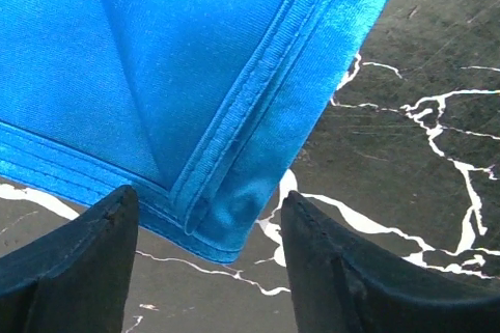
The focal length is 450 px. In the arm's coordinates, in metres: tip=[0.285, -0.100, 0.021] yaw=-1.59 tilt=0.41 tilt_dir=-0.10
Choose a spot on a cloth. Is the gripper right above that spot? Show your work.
Cloth: pixel (95, 39)
Spot straight below the gripper: (207, 195)
Offset right in the picture: about -0.032 m
Offset up in the picture: about 0.051 m
Picture right, in the arm's axes = (cos(yaw), sin(yaw)) = (cos(-1.59), sin(-1.59)) = (-0.019, -1.000)
Picture up, in the arm's axes = (-sin(yaw), cos(yaw)) = (1.000, -0.019)
Move = offset right * picture right + offset up * picture up = -0.032 * (-0.019, -1.000) + 0.051 * (1.000, -0.019) = (0.052, 0.031) m
New position = tip + move = (0.285, -0.100) + (0.052, 0.031) = (0.337, -0.069) m
Distance to move = sqrt(0.052^2 + 0.031^2) = 0.061 m
Lined up (within 0.02 m)? 0.061 >= 0.02, so no
